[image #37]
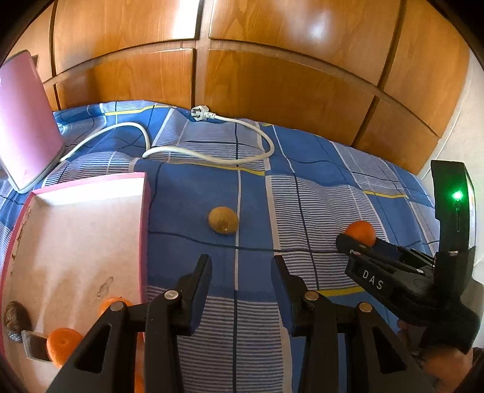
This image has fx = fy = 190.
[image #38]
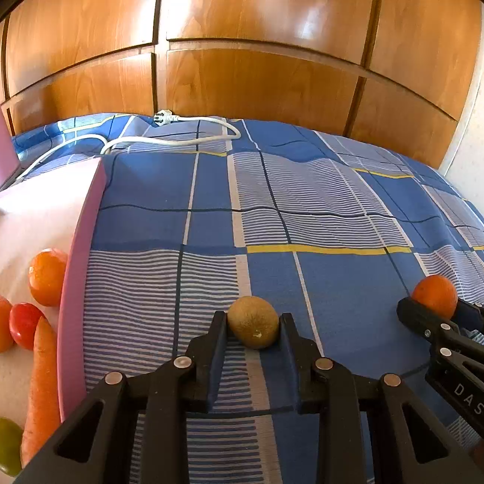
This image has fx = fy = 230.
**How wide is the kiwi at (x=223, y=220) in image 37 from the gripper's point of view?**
Roughly 2.9 cm.

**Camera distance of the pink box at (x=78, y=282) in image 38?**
About 10.9 cm from the camera.

